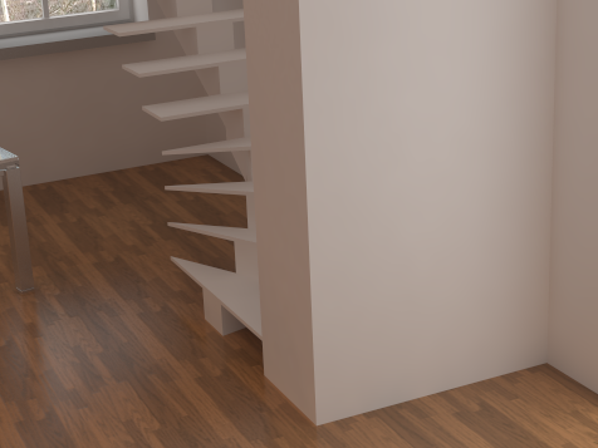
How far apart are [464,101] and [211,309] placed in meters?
1.72

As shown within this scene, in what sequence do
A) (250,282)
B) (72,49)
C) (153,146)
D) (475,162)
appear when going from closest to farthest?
(475,162) < (250,282) < (72,49) < (153,146)

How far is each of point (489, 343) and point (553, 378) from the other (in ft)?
1.02

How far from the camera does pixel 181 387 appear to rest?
4832 mm

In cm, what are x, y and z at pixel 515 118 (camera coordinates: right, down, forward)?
(86, -42, 449)

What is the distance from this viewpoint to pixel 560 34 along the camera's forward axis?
4.44 m

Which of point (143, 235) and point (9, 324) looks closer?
point (9, 324)

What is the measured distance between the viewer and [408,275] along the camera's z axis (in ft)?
14.7

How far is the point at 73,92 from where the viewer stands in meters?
7.70

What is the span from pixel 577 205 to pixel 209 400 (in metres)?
1.71

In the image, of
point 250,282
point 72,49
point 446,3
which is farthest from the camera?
point 72,49

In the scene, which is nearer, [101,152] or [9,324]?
[9,324]

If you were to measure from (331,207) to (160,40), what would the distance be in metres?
4.02

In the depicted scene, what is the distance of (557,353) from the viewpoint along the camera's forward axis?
486cm

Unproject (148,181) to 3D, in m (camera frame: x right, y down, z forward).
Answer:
(-1.05, -0.30, 7.72)

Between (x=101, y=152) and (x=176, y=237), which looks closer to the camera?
(x=176, y=237)

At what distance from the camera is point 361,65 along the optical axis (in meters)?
4.11

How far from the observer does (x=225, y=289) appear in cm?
537

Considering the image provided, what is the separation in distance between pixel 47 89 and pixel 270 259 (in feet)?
11.8

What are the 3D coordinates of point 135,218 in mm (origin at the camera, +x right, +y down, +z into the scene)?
(-1033, -31, 6967)

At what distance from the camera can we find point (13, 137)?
760 cm

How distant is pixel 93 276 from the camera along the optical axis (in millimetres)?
6077

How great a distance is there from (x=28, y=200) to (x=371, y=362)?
3664 millimetres
